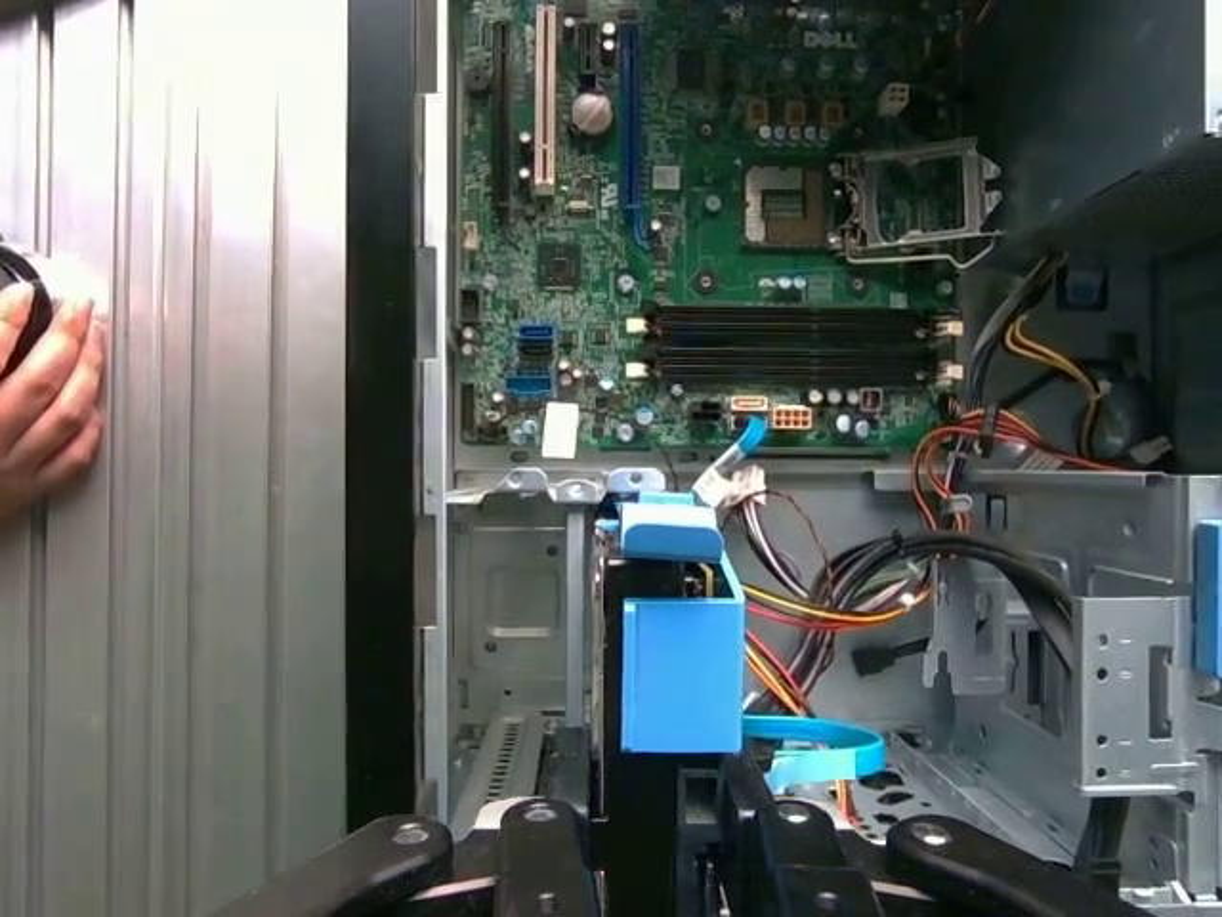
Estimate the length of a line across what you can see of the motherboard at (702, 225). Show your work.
Physical span ≈ 24.6 cm
Edges: (459, 225), (982, 225)
Apparent span = 982 - 459 = 523 px
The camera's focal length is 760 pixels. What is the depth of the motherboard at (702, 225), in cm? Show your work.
Depth = focal length × physical span / apparent span = 760 × 24.6 / 523 = 35.7 cm
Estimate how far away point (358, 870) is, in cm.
9.3
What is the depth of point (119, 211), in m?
0.38
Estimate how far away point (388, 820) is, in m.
0.10
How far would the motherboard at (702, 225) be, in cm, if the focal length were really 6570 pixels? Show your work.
Depth = focal length × physical span / apparent span = 6570 × 24.6 / 523 = 309.0 cm
